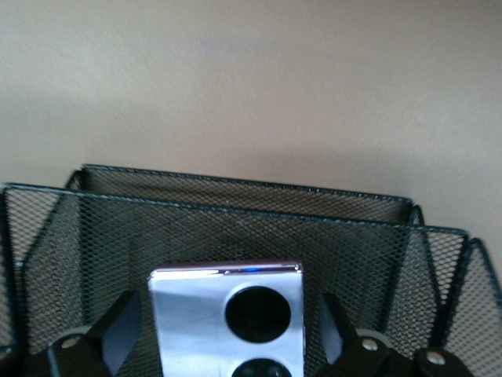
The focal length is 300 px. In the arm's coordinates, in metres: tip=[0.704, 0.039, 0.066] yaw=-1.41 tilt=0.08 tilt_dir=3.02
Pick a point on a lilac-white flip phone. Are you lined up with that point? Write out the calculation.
Lilac-white flip phone: at (231, 318)
Spot straight below the gripper: (233, 300)
Offset right in the image ≈ 0.000 m
Offset up in the image ≈ 0.002 m
Image right, in the arm's axes = (cos(yaw), sin(yaw)) = (cos(-1.41), sin(-1.41)) = (0.160, -0.987)
Image up, in the arm's axes = (-sin(yaw), cos(yaw)) = (0.987, 0.160)
Move = offset right × image right + offset up × image up = 0.000 × (0.160, -0.987) + 0.002 × (0.987, 0.160) = (0.002, 0.000) m
Goal = tip + move = (0.704, 0.039) + (0.002, 0.000) = (0.706, 0.039) m
Length of the move = √(0.002² + 0.000²) = 0.002 m
Lined up (within 0.02 m)? 0.002 < 0.02, so yes
